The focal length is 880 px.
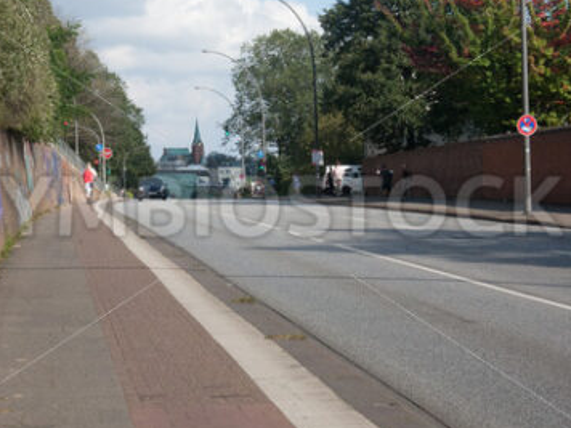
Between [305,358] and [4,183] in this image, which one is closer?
[305,358]

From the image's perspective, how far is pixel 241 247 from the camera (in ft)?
61.5

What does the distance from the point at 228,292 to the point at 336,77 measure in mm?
40199

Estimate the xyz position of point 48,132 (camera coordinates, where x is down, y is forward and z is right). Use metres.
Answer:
(-2.26, 24.04, -6.53)

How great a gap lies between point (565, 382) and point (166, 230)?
18.6 meters

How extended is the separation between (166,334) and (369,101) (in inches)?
1605

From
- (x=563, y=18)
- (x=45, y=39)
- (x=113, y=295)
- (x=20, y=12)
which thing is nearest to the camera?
(x=113, y=295)

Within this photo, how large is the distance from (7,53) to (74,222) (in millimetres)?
13270

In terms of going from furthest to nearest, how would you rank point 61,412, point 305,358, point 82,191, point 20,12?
point 82,191, point 20,12, point 305,358, point 61,412

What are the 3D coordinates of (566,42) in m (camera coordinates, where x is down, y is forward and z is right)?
(-6.53, 33.70, 10.69)

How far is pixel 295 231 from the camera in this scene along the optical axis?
22758mm

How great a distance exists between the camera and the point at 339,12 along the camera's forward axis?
5203 cm

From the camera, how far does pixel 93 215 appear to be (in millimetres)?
32358

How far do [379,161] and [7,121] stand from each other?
110ft

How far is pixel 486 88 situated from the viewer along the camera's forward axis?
34.5 metres

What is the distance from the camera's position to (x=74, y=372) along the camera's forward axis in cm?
688

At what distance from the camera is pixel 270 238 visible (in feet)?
69.2

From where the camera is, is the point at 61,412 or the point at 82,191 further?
the point at 82,191

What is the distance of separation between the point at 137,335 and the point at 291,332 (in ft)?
5.29

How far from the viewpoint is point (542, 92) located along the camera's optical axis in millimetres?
33533

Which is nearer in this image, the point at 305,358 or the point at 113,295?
the point at 305,358

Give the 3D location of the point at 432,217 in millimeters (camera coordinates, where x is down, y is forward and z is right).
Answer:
(103, 28900, 4793)

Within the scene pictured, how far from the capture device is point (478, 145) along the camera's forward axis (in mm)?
36808
